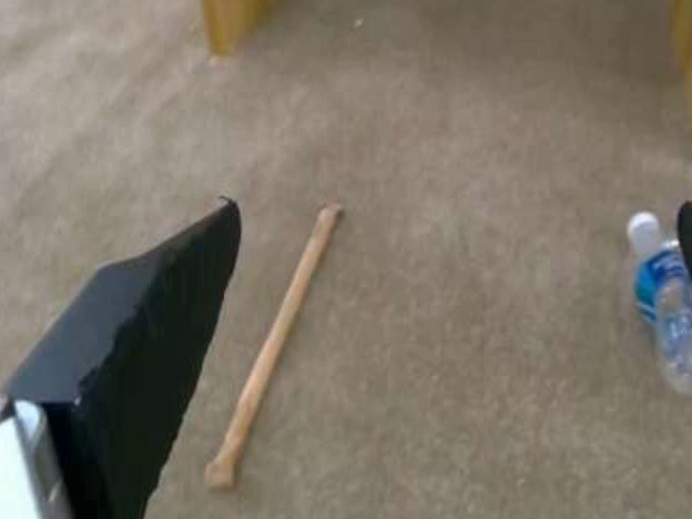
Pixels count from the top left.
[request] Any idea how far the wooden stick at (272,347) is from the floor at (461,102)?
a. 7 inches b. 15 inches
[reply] b. 15 inches
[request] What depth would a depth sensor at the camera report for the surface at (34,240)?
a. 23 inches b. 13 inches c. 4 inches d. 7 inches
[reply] a. 23 inches
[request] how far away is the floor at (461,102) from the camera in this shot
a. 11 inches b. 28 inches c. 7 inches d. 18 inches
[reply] b. 28 inches
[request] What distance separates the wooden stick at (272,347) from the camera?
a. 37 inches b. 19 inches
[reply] b. 19 inches
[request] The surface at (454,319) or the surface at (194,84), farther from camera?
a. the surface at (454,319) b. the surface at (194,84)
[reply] b. the surface at (194,84)
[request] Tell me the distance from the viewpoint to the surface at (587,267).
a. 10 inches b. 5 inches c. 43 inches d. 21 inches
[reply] d. 21 inches
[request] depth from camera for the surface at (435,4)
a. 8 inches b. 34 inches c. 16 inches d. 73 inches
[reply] b. 34 inches
